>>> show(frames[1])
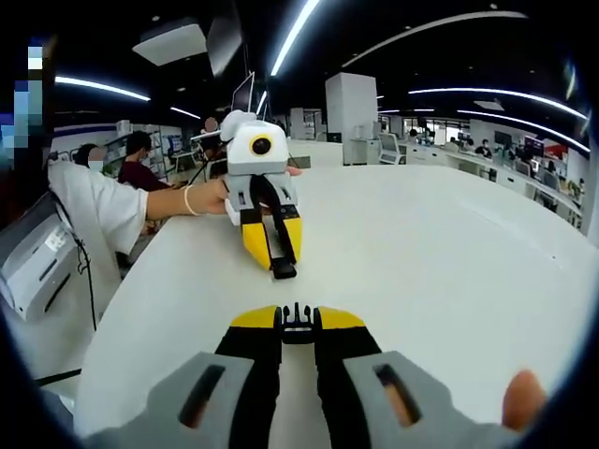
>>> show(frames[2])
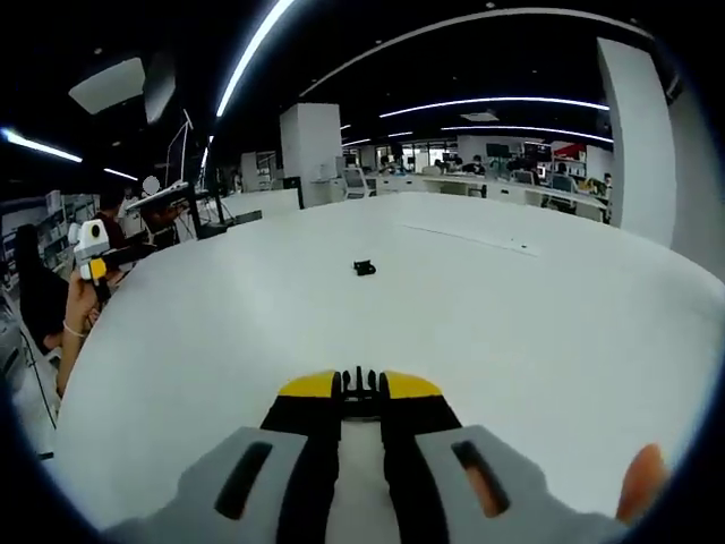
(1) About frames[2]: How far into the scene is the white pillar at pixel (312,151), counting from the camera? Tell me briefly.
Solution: Depth: 4.48 m.
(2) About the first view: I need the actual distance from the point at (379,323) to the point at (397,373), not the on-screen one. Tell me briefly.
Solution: ~0.09 m
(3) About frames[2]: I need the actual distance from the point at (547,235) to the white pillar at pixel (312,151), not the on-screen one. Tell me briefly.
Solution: My estimate is 4.96 m.
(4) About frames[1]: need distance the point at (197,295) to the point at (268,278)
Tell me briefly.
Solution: Best guess: 0.07 m.
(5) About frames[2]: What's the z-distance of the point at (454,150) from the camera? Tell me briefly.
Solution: It's 4.94 m away.
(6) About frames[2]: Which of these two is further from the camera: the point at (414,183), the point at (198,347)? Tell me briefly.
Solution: It's the point at (414,183).
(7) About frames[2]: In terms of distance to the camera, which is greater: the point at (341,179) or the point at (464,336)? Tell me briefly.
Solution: The point at (341,179) is further.
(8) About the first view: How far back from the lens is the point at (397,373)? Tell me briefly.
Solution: Looks like 0.04 m.
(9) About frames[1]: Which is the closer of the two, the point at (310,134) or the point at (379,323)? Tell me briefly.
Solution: The point at (379,323) sits closer.
